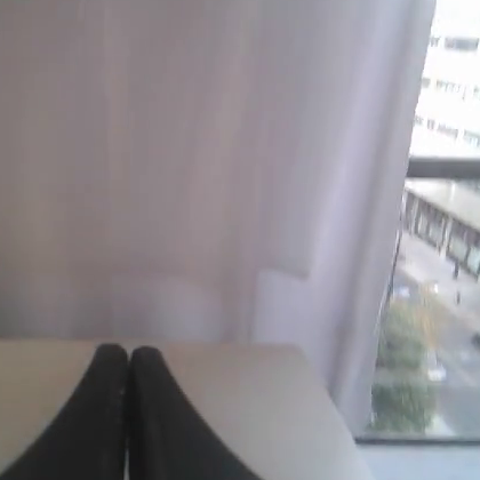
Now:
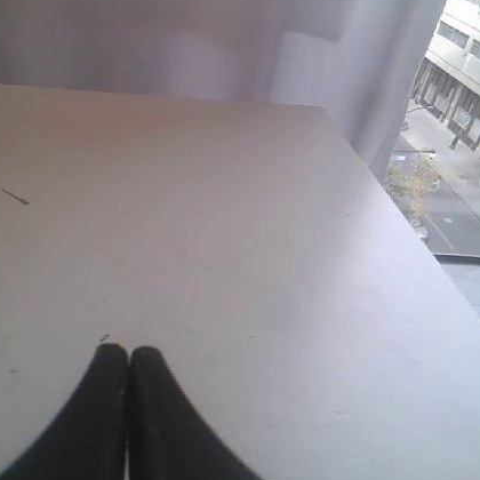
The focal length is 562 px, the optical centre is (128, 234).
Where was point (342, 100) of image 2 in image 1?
[318, 324]
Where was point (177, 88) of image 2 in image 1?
[170, 321]
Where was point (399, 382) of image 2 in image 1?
out of view
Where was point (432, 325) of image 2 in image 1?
out of view
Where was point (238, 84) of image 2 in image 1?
[223, 315]
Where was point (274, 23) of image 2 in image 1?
[249, 266]
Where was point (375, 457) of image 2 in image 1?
out of view
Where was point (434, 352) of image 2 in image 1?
out of view
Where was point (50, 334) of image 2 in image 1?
out of view
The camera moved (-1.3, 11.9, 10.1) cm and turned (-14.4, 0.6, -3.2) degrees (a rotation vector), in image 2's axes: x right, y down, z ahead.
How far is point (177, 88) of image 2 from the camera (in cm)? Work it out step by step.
In image 1: (170, 321)
Lens distortion: small
Without the rotation = (170, 321) rotated by (14.4, -0.6, 3.2) degrees = (163, 181)
Parallax in y = 181 - 88 = 93 px
Pixels from centre = 181 - 234 = -53 px
Depth = (focal length * move down - pixels from centre * move ahead) / parallax = (562 * 11.9 - (-53) * 10.1) / 93 = (6687.8 - (-535.3)) / 93 = 7223.1 / 93 = 77.7 cm
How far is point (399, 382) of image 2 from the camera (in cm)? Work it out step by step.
In image 1: out of view, so can't triangulate
Depth by eye: about 37.1 cm
